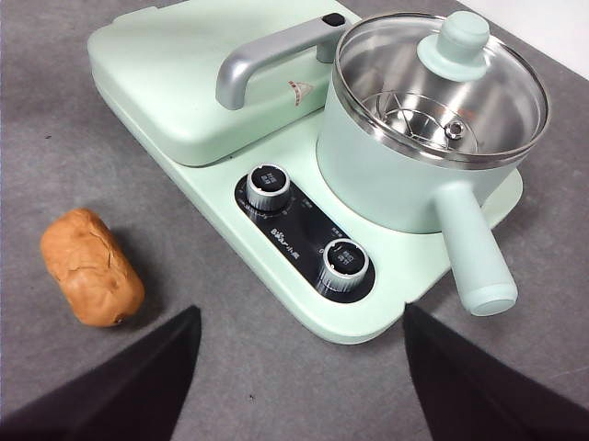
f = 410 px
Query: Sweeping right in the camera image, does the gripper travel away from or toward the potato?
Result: away from
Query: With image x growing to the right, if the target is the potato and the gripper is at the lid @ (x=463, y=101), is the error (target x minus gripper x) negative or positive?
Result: negative
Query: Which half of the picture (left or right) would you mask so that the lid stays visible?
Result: left
